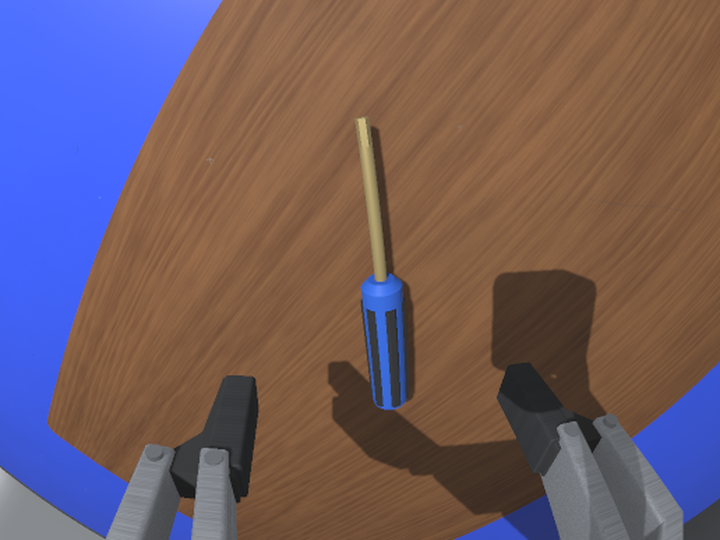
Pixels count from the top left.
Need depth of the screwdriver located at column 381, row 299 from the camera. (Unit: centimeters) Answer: Somewhere near 15.2 centimeters.
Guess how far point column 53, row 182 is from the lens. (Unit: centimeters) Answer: About 15.2 centimeters.
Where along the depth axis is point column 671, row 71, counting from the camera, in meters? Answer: 0.117 meters, roughly.
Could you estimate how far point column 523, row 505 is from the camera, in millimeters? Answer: 257 millimeters, roughly.
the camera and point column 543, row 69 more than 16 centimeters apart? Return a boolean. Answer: false
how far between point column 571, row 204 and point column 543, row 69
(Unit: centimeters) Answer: Best guess: 5.4 centimeters.
